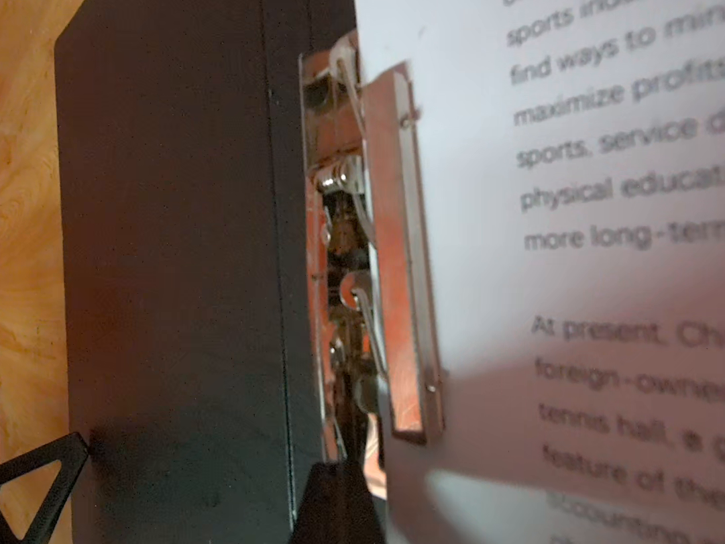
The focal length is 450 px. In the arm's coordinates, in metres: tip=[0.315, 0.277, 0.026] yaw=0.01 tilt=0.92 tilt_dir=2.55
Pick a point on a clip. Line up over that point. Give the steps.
Clip: pixel (397, 256)
Spot straight below the gripper: (369, 463)
Gap right in the image ≈ 0.009 m
Gap up in the image ≈ 0.044 m
Image right, in the arm's axes = (cos(yaw), sin(yaw)) = (cos(0.01), sin(0.01)) = (1.000, 0.010)
Image up, in the arm's axes = (-sin(yaw), cos(yaw)) = (-0.010, 1.000)
Move = gap right × image right + gap up × image up = 0.009 × (1.000, 0.010) + 0.044 × (-0.010, 1.000) = (0.009, 0.044) m
Target = tip + move = (0.315, 0.277) + (0.009, 0.044) = (0.324, 0.321) m
Length of the move = √(0.009² + 0.044²) = 0.045 m
Lined up before moving (within 0.02 m)? 0.045 ≥ 0.02, so no
